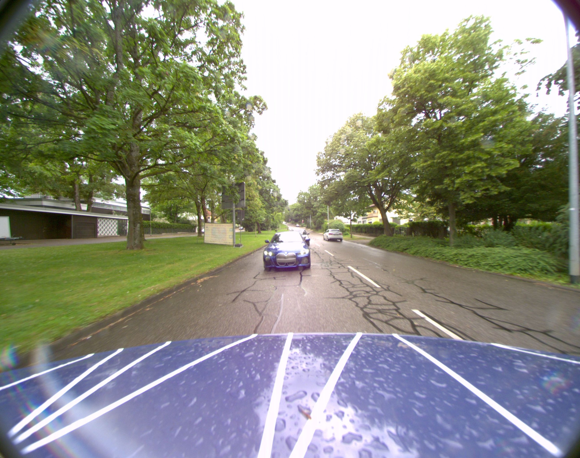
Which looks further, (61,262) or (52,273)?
(61,262)

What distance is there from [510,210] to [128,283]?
693 inches

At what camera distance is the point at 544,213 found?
10.5m

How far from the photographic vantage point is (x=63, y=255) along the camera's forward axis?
32.1 ft

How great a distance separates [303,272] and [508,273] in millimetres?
6840

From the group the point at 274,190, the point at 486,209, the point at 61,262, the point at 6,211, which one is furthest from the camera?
the point at 274,190

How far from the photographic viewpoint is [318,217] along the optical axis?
5361 centimetres

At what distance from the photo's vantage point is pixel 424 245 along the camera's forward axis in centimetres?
1165

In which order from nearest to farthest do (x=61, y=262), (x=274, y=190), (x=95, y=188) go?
1. (x=61, y=262)
2. (x=95, y=188)
3. (x=274, y=190)

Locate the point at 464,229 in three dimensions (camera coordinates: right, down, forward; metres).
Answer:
(13.92, -0.12, 16.35)

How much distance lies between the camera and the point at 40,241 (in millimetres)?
20098

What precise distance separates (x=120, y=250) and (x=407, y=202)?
24.8m

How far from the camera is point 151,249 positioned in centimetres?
1343

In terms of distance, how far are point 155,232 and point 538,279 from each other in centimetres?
4808

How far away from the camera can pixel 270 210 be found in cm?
4048

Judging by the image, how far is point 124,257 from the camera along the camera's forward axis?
31.9ft

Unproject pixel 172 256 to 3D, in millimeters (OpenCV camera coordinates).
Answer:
(-6272, 1313, 10777)

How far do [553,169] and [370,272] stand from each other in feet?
35.1

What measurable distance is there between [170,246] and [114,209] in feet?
106

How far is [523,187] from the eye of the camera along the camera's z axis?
422 inches

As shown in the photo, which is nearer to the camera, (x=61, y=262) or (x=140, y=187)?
(x=61, y=262)

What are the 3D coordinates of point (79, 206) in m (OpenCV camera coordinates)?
(-29.53, -3.46, 28.47)

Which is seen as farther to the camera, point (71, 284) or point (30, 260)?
point (30, 260)
